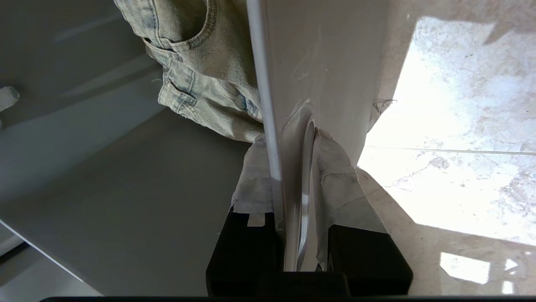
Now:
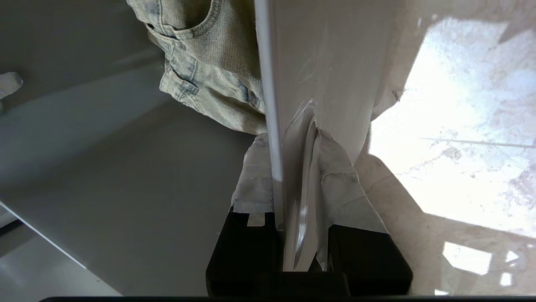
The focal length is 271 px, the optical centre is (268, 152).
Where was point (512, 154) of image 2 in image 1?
[500, 162]
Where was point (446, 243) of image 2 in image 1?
[442, 254]
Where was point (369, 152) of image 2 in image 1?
[357, 164]
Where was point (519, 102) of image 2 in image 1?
[502, 108]
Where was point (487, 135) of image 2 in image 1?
[473, 143]
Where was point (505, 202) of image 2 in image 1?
[498, 210]
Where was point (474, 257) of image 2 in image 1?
[472, 267]
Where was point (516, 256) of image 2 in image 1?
[515, 264]
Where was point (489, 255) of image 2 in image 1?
[487, 264]
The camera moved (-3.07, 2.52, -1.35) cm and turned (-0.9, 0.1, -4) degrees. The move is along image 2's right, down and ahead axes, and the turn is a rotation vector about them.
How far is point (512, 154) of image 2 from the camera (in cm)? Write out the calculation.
In image 1: (500, 162)
Lens distortion: small
With the camera's turn undone = (500, 162) rotated by (0.9, -0.1, 4) degrees = (498, 174)
Disparity in y = 174 - 154 = 20 px
Pixels from centre = 174 - 152 = 22 px
Depth = (focal length * move down - pixels from centre * move ahead) / disparity = (271 * 2.52 - 22 * (-1.35)) / 20 = (682.92 - (-29.7)) / 20 = 712.62 / 20 = 35.6 cm
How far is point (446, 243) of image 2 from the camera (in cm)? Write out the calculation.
In image 1: (442, 254)
Lens distortion: small
With the camera's turn undone = (442, 254) rotated by (0.9, -0.1, 4) degrees = (433, 261)
Disparity in y = 261 - 243 = 18 px
Pixels from centre = 261 - 152 = 109 px
Depth = (focal length * move down - pixels from centre * move ahead) / disparity = (271 * 2.52 - 109 * (-1.35)) / 18 = (682.92 - (-147.15)) / 18 = 830.07 / 18 = 46.1 cm
